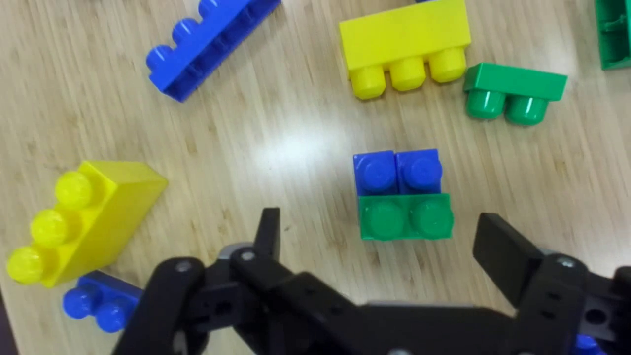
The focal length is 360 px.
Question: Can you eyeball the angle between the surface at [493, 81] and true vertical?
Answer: About 80°

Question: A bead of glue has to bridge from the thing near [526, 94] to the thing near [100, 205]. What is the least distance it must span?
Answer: About 26.2 cm

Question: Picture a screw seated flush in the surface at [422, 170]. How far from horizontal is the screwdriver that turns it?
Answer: About 78°

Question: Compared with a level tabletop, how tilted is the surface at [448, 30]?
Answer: About 3°

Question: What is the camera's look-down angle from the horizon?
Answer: About 83°

